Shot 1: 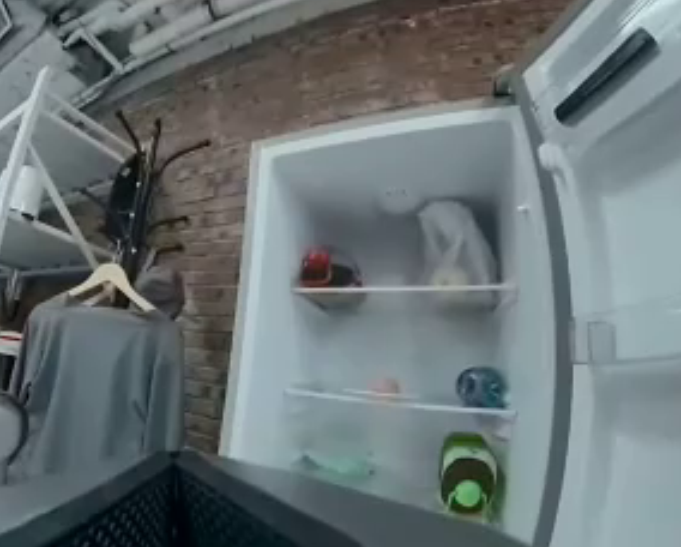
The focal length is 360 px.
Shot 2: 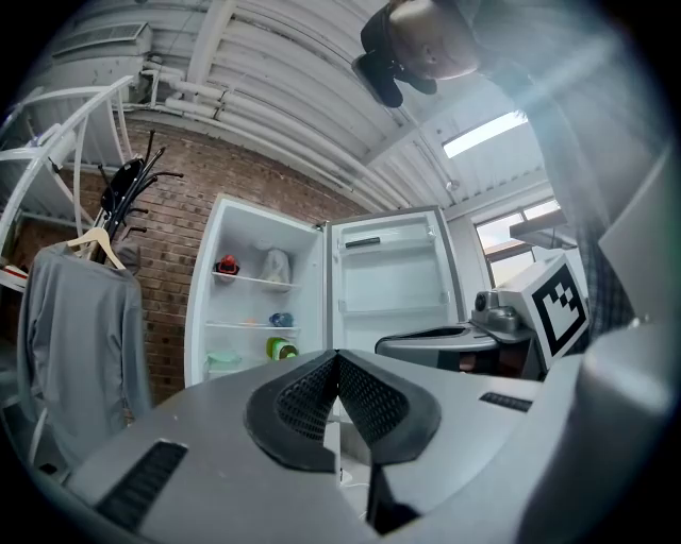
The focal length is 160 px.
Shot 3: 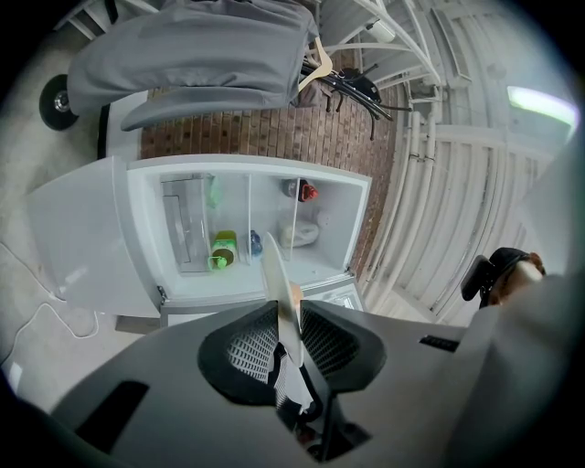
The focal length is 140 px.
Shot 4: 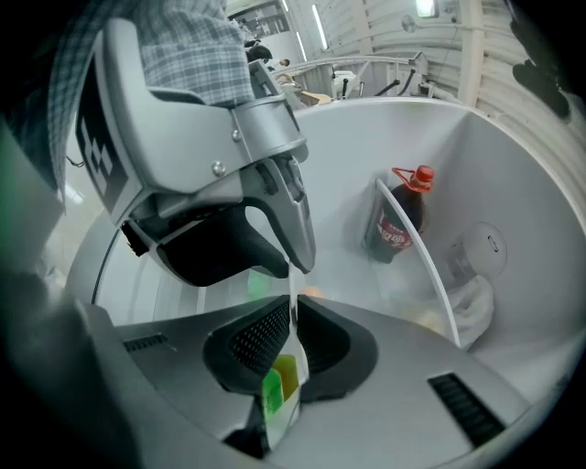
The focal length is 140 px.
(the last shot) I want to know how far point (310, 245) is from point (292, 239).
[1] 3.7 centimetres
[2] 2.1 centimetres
2
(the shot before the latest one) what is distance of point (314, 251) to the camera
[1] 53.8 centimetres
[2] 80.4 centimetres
2
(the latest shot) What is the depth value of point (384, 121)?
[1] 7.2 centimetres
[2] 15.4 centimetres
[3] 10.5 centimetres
2
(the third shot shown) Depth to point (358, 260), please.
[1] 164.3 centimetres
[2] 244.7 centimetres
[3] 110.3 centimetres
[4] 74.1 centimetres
1
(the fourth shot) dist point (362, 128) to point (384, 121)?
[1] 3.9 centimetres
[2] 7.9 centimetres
1
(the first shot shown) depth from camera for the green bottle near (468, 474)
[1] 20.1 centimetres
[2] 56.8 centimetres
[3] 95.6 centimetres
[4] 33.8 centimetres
2
